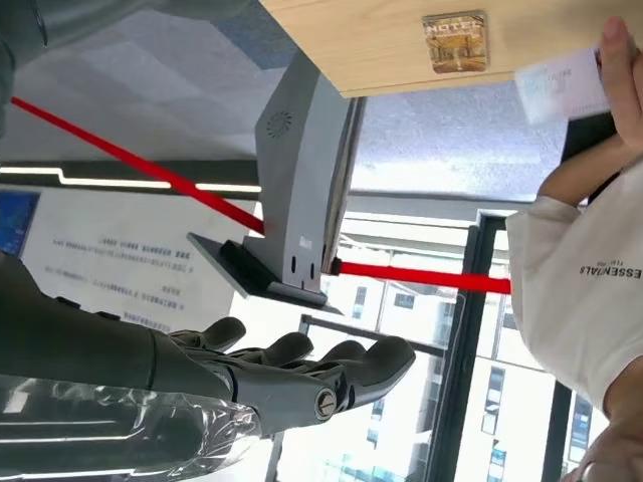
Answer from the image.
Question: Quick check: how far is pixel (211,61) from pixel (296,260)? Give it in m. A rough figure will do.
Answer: approx. 1.46 m

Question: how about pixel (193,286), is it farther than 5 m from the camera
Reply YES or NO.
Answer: NO

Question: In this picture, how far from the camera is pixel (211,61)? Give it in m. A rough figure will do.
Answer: approx. 2.22 m

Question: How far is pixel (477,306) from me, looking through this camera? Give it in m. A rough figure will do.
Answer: approx. 3.40 m

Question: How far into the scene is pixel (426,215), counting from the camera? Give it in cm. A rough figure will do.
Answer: approx. 390 cm

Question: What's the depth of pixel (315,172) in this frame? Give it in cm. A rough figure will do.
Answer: approx. 138 cm

